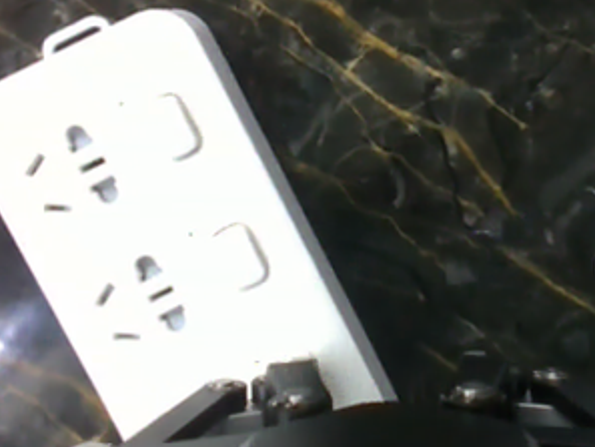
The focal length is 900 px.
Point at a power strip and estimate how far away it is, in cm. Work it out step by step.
Location: (113, 141)
Opposite edges: (51, 304), (287, 184)
Size in pixels = sqrt((287 - 51)^2 + (304 - 184)^2) = 265 px
Physical size: about 7.5 cm
Depth = focal length * physical size / size in pixels = 900 * 7.5 / 265 = 25.5 cm
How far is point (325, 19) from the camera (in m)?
0.283
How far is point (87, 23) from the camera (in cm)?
27.7
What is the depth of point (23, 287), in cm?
28.9
